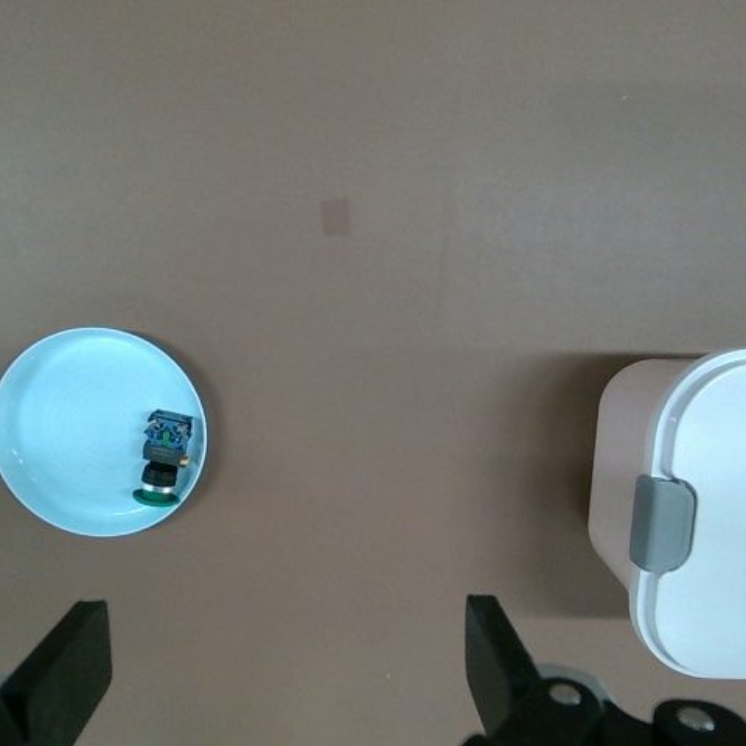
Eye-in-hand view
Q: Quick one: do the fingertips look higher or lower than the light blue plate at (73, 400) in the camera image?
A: In the camera image, the fingertips appear lower than the light blue plate at (73, 400).
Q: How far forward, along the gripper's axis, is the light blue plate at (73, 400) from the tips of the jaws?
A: 36.5 centimetres in the pointing direction.
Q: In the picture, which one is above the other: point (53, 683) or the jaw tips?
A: In the picture, the jaw tips are above point (53, 683).
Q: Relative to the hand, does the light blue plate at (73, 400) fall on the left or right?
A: Should be left.
